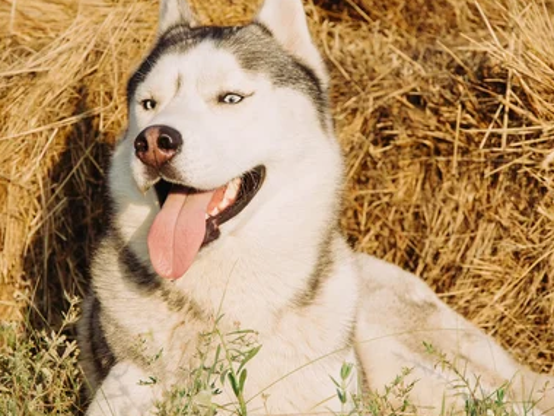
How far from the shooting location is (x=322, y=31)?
4837 mm

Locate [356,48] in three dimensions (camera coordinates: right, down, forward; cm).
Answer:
(49, -97, 446)

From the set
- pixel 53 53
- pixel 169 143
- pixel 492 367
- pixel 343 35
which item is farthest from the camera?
pixel 343 35

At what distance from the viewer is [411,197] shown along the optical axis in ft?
13.7

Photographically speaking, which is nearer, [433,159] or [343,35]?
[433,159]

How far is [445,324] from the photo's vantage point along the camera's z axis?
11.7 ft

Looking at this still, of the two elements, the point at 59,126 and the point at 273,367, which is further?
the point at 59,126

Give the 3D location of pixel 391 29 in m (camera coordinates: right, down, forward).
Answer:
(0.82, -1.28, 5.21)

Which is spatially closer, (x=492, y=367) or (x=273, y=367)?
(x=273, y=367)

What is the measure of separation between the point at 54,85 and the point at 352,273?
200 cm

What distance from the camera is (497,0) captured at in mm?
4738

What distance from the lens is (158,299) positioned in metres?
2.83

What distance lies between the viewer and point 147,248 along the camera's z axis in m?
2.82

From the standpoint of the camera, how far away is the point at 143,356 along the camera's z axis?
2.69 meters

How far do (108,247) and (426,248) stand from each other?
1.87 m

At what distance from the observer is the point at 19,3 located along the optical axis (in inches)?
172

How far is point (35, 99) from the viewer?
3.96 meters

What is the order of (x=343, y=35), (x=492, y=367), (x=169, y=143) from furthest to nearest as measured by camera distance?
(x=343, y=35), (x=492, y=367), (x=169, y=143)

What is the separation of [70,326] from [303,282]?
1353 millimetres

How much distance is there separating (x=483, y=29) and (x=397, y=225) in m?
1.68

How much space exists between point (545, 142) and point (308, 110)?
142 centimetres

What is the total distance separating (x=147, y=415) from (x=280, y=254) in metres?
0.78

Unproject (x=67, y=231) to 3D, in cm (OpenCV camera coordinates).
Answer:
(-114, 13, 400)
